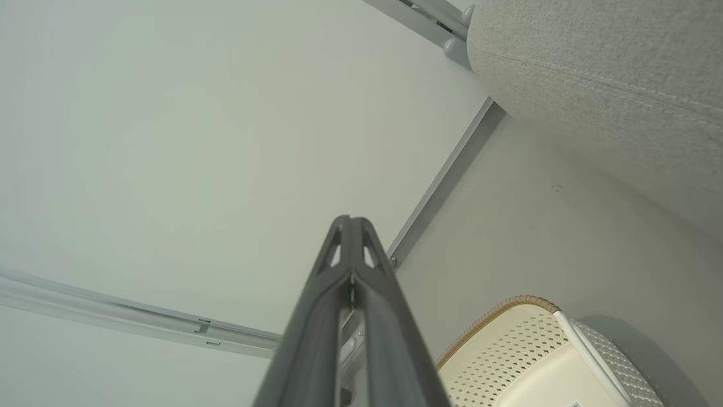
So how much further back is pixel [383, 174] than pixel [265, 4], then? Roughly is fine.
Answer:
0.21m
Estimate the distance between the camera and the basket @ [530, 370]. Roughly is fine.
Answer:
0.48m
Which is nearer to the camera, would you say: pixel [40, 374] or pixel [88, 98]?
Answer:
pixel [88, 98]
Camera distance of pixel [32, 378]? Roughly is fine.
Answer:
0.75m
